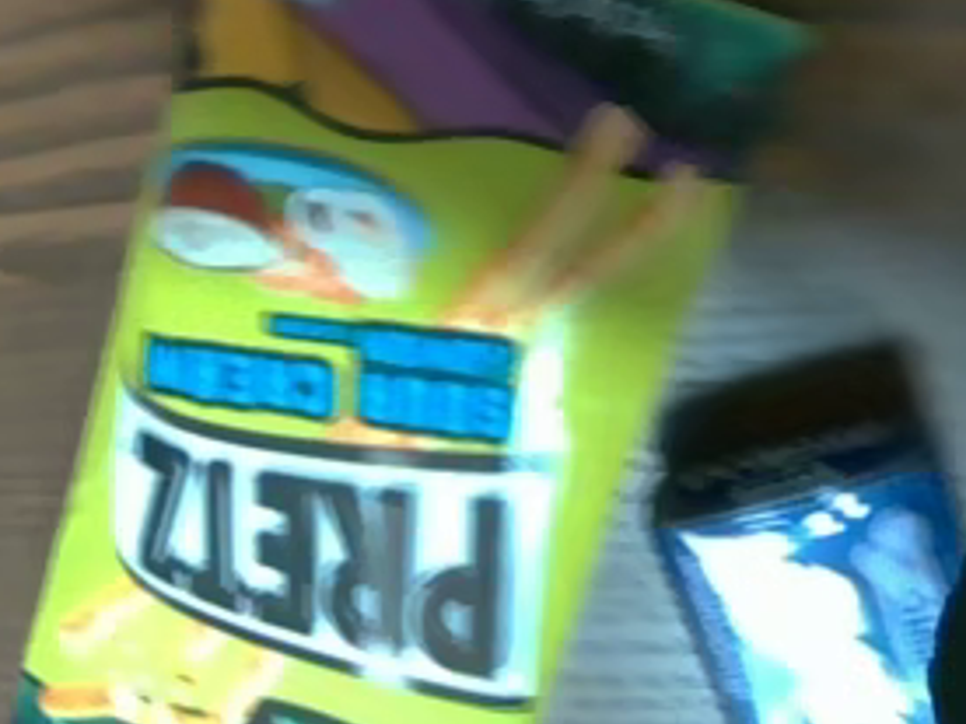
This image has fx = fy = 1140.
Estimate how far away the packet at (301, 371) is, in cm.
15.8
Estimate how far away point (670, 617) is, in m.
0.180
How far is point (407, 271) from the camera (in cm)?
14.8
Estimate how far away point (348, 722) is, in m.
0.167
